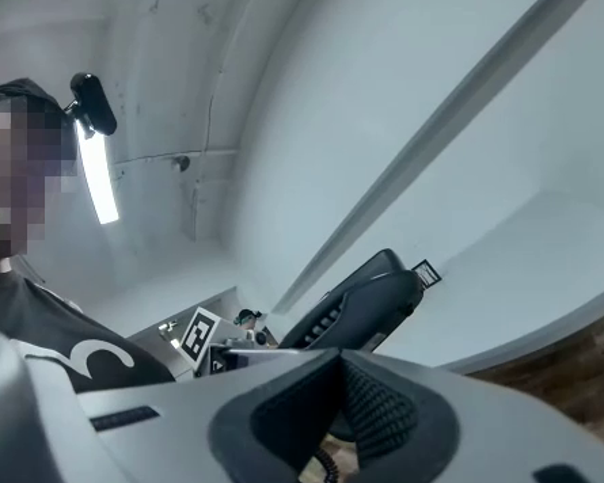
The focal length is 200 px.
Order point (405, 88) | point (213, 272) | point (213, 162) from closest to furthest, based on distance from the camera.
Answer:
point (405, 88) < point (213, 162) < point (213, 272)

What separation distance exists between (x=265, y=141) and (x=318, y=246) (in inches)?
42.46

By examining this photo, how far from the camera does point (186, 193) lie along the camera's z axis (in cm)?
252.7

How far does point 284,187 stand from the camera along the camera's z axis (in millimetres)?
1822

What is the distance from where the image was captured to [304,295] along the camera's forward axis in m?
2.355

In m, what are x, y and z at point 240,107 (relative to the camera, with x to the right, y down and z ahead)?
(-0.631, -1.266, 1.826)

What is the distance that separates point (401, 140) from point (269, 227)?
153.2 centimetres

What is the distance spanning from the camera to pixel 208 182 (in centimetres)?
239.7

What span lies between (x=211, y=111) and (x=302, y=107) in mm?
871

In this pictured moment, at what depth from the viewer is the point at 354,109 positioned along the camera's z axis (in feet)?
3.696

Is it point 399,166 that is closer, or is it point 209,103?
point 399,166

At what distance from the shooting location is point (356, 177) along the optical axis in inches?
49.64

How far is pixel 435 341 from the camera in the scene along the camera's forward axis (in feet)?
1.575

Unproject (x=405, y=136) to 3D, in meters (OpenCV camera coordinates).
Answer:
(0.533, -0.586, 0.955)

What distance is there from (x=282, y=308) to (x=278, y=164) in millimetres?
1861

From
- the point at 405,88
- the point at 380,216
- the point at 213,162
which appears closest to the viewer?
the point at 405,88

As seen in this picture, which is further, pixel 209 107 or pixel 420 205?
pixel 209 107

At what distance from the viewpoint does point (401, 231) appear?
1.271 m

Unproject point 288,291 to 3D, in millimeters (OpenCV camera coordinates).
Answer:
(-163, 559, 2331)

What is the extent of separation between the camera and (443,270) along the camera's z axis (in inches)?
39.81

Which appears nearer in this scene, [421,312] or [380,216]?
[421,312]

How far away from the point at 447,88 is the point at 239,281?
3.097 metres

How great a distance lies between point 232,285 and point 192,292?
558 mm
